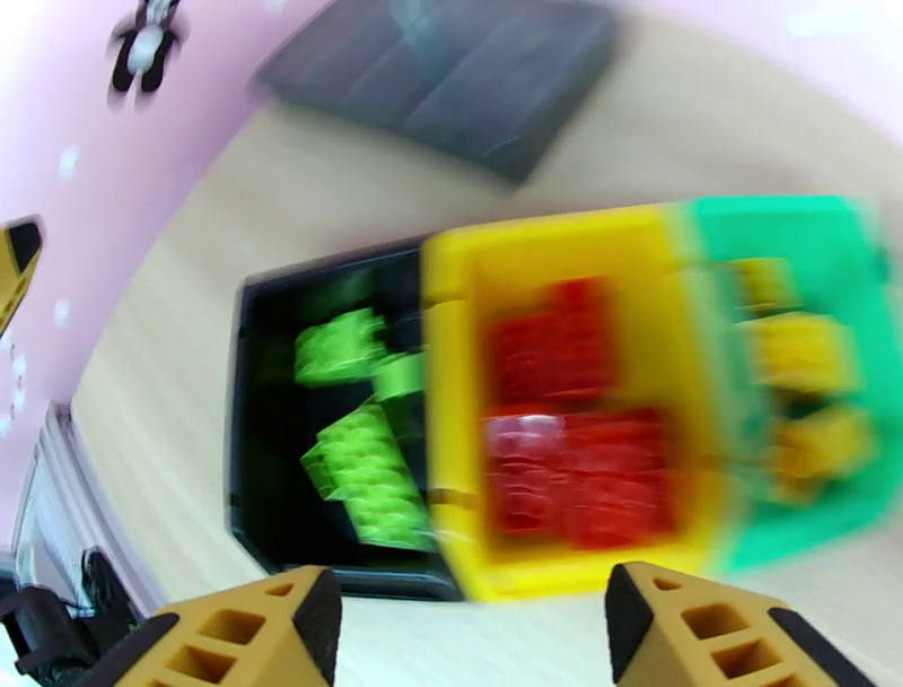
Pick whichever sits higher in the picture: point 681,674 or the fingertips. the fingertips
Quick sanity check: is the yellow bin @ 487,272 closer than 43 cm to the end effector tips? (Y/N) Y
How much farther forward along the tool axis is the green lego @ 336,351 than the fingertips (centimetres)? around 19.7 cm
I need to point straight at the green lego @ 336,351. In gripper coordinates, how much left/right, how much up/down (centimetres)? 8.0 cm to the left; 4.4 cm down
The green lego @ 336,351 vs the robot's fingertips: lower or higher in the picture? higher
